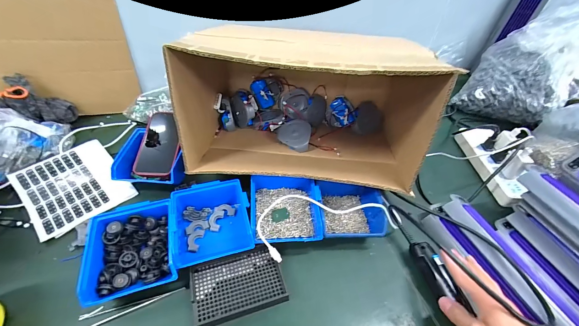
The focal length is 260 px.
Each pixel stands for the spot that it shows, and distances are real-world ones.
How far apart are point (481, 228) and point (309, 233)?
293mm

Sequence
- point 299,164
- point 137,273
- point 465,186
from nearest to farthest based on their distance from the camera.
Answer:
point 137,273, point 299,164, point 465,186

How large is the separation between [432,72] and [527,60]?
1.985 feet

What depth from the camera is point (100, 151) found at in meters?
0.575

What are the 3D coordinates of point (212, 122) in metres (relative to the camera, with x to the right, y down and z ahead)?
(-0.175, -0.093, 0.590)

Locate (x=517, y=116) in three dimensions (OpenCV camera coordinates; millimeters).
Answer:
(619, -125, 705)

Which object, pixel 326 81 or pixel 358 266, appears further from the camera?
pixel 326 81

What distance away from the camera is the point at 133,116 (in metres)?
0.660

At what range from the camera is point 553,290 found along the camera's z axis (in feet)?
1.363

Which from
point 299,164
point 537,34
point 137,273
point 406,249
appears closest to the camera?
point 137,273

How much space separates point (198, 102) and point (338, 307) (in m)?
0.421

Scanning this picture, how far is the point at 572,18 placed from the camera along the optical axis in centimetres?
66.0

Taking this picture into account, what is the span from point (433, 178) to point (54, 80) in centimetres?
102.0

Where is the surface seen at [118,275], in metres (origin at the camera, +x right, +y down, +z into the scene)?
(-0.252, 0.167, 0.384)

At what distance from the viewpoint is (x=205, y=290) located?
0.385 meters

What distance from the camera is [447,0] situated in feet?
5.850

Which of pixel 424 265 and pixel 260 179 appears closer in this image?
pixel 424 265

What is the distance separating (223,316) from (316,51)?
47.9 cm

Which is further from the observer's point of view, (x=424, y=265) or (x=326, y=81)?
(x=326, y=81)

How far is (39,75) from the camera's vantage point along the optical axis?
66.0 cm

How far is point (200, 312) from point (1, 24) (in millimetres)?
759

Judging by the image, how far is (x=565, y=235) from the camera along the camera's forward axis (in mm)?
424

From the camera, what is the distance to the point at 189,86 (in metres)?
0.438
